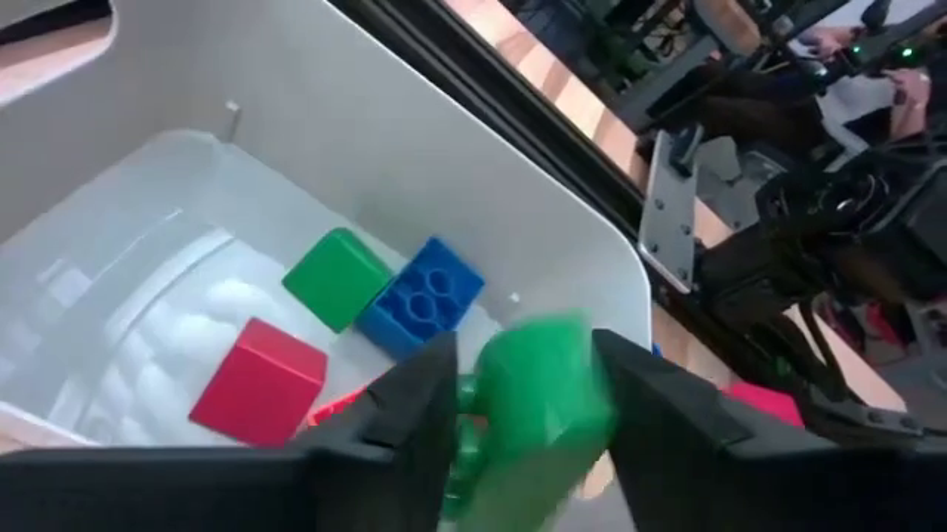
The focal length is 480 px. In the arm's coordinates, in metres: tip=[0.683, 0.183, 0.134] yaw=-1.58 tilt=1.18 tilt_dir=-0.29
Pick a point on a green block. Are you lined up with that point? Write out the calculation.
Green block: at (536, 398)
Where the gripper would land if lowered vertically: (522, 354)
Offset right in the image ≈ -0.005 m, after correcting for the viewing angle (in raw pixels, the point is right of the landing spot)
Offset up in the image ≈ -0.017 m
Image right, in the arm's axes = (cos(yaw), sin(yaw)) = (cos(-1.58), sin(-1.58)) = (-0.009, -1.000)
Image up, in the arm's axes = (-sin(yaw), cos(yaw)) = (1.000, -0.009)
Move = offset right * image right + offset up * image up = -0.005 * (-0.009, -1.000) + (-0.017) * (1.000, -0.009) = (-0.017, 0.005) m
Goal = tip + move = (0.683, 0.183) + (-0.017, 0.005) = (0.666, 0.188) m
Length of the move = sqrt((-0.017)^2 + 0.005^2) = 0.018 m
Lined up (within 0.02 m)? 0.018 < 0.02, so yes
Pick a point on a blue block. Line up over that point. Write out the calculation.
Blue block: at (425, 296)
Where the gripper would land if lowered vertically: (522, 354)
Offset right in the image ≈ 0.004 m
Offset up in the image ≈ 0.063 m
Image right, in the arm's axes = (cos(yaw), sin(yaw)) = (cos(-1.58), sin(-1.58)) = (-0.009, -1.000)
Image up, in the arm's axes = (-sin(yaw), cos(yaw)) = (1.000, -0.009)
Move = offset right * image right + offset up * image up = 0.004 * (-0.009, -1.000) + 0.063 * (1.000, -0.009) = (0.063, -0.005) m
Goal = tip + move = (0.683, 0.183) + (0.063, -0.005) = (0.746, 0.178) m
Length of the move = sqrt(0.063^2 + (-0.005)^2) = 0.063 m
Lined up before moving (within 0.02 m)? 0.063 >= 0.02, so no
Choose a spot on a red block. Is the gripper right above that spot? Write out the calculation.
Red block: at (261, 380)
Where the gripper would land if lowered vertically: (522, 354)
Offset right in the image ≈ -0.043 m
Offset up in the image ≈ 0.016 m, after correcting for the viewing angle (in raw pixels, the point is below the landing spot)
Image right, in the arm's axes = (cos(yaw), sin(yaw)) = (cos(-1.58), sin(-1.58)) = (-0.009, -1.000)
Image up, in the arm's axes = (-sin(yaw), cos(yaw)) = (1.000, -0.009)
Move = offset right * image right + offset up * image up = -0.043 * (-0.009, -1.000) + 0.016 * (1.000, -0.009) = (0.016, 0.043) m
Goal = tip + move = (0.683, 0.183) + (0.016, 0.043) = (0.699, 0.226) m
Length of the move = sqrt(0.016^2 + 0.043^2) = 0.046 m
Lined up (within 0.02 m)? 0.046 >= 0.02, so no
